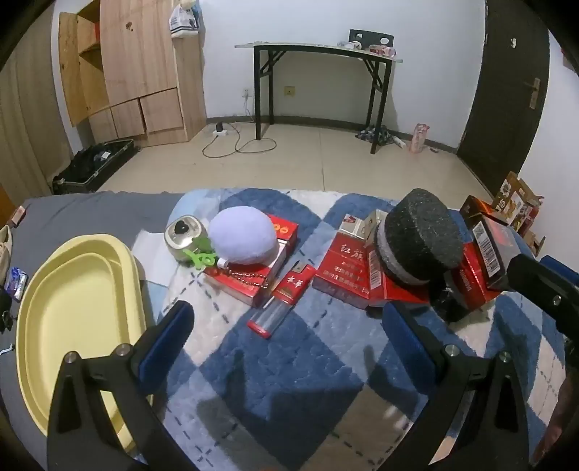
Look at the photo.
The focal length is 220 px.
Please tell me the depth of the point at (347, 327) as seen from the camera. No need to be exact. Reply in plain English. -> Looks like 18 cm.
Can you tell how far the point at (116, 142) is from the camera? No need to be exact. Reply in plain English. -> Roughly 132 cm.
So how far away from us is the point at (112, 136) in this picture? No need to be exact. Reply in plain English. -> Around 136 cm.
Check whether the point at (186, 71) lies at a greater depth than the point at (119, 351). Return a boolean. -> True
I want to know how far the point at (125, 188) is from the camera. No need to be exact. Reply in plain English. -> The camera is 111 cm from the point at (125, 188).
